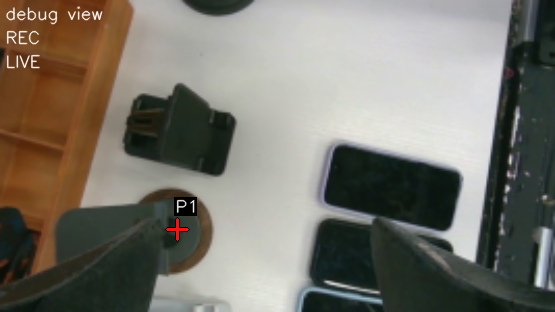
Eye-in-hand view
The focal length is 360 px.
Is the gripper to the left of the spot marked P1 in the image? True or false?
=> false
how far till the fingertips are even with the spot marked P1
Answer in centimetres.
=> about 12.5 cm
